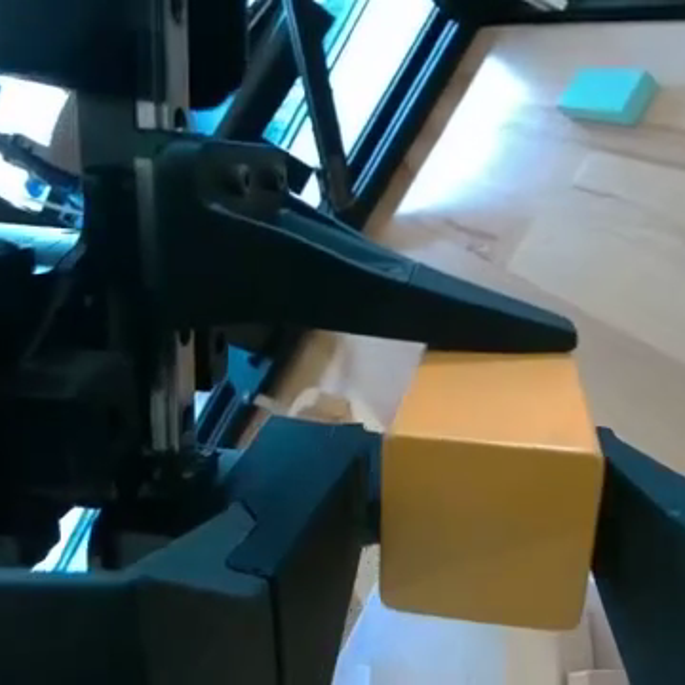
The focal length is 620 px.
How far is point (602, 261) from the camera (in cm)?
37.9
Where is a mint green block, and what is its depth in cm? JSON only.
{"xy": [607, 96], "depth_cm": 40.8}
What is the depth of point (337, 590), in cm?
7.7
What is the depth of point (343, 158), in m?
0.594
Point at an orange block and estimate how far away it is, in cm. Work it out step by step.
Location: (493, 467)
Edge pixels: (384, 487), (601, 493)
Size in the image = sqrt((601 - 384)**2 + (493 - 487)**2) = 217 px
True size ~ 3.2 cm
Distance from the camera = focal length * true size / size in the image = 620 * 3.2 / 217 = 9.1 cm
